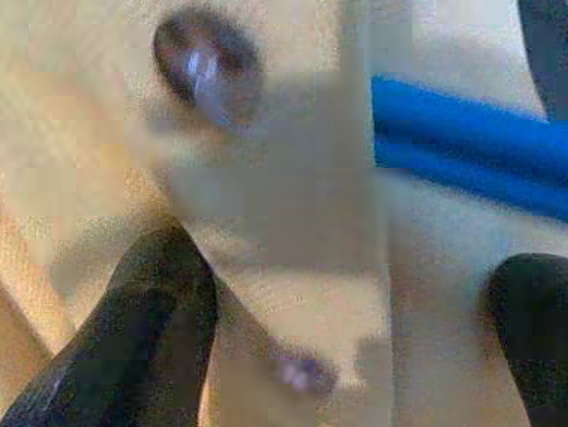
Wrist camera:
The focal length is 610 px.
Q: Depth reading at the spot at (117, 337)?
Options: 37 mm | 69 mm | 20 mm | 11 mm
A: 69 mm
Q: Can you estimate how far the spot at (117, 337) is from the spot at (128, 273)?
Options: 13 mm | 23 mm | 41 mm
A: 13 mm
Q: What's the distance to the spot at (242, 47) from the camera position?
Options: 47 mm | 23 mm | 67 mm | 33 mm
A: 67 mm
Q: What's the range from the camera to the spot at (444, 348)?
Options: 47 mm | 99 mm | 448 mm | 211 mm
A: 99 mm
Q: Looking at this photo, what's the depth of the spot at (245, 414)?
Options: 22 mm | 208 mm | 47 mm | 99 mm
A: 99 mm
